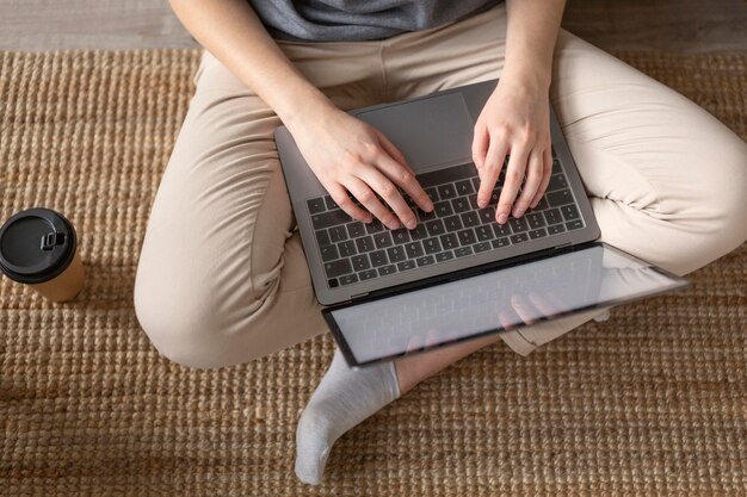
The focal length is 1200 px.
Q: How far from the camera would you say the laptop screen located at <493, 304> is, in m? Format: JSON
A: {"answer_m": 1.106}
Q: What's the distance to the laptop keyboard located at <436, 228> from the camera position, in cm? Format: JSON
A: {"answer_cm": 119.3}
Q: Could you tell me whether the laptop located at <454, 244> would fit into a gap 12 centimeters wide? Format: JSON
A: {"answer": false}
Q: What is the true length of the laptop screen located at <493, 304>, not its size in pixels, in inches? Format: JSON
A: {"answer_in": 12.7}
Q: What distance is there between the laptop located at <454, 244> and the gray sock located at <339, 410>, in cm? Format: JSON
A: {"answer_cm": 25.4}
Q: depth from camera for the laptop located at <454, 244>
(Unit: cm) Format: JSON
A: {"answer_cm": 118.6}
